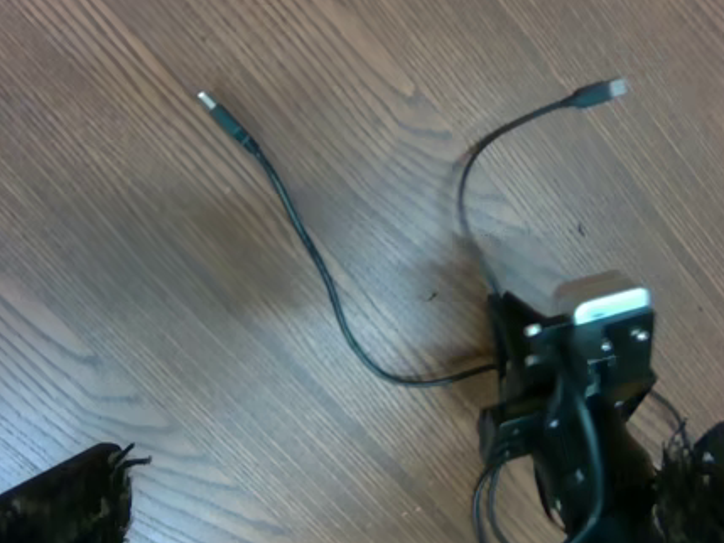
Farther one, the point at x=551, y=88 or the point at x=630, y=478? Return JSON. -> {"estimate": "point at x=551, y=88"}
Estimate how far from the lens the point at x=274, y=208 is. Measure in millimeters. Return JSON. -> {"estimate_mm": 382}
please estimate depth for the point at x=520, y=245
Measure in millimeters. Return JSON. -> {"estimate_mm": 407}
